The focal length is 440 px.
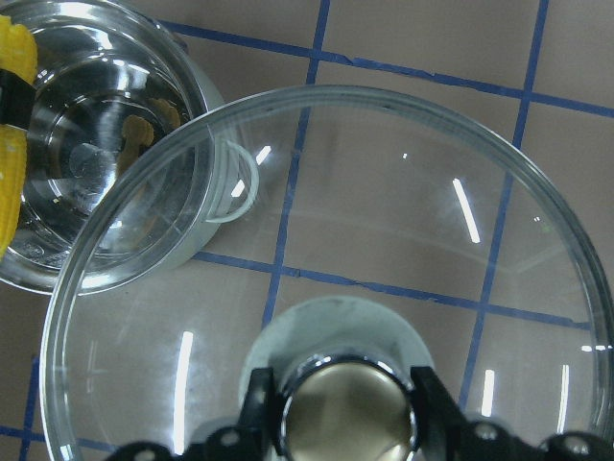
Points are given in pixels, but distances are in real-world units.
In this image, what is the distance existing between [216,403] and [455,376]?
0.27m

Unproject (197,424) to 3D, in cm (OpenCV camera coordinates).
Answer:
(-12.8, 21.7, 48.9)

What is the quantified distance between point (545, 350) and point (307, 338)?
17.38 inches

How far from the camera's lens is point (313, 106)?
0.20 meters

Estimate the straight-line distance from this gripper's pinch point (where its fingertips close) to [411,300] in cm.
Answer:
35.4

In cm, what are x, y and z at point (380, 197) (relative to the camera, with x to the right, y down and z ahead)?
(7.3, -3.3, 47.7)

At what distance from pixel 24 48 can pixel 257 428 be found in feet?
1.00

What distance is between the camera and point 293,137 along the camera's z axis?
46.4 cm

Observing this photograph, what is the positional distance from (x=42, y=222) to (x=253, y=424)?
0.41m

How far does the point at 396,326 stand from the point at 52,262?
368 millimetres

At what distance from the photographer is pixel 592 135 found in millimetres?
494

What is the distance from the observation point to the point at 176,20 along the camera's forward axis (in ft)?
1.58

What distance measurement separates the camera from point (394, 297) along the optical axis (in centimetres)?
49.8

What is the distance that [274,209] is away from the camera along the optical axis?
487mm

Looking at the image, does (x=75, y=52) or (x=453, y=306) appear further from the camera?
(x=453, y=306)

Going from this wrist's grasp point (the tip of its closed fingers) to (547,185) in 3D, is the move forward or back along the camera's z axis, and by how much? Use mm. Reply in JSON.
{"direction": "forward", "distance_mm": 31}

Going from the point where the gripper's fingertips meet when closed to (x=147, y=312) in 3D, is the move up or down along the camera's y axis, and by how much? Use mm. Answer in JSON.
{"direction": "down", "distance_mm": 28}

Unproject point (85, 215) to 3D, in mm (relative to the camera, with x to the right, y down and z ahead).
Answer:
(-232, -12, 453)

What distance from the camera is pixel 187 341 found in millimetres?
491

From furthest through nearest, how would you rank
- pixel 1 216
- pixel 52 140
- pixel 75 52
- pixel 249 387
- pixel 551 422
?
pixel 551 422 → pixel 52 140 → pixel 75 52 → pixel 1 216 → pixel 249 387

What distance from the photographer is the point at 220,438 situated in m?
0.11

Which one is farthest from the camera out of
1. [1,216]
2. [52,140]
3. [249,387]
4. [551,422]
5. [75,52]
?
[551,422]

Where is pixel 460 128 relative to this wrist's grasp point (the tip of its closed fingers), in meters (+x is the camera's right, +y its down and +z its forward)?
(0.054, -0.104, 0.037)

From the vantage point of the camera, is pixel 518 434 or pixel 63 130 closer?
pixel 63 130

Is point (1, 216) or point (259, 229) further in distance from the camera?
point (259, 229)

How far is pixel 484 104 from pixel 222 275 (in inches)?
13.66

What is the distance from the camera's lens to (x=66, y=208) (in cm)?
45.0
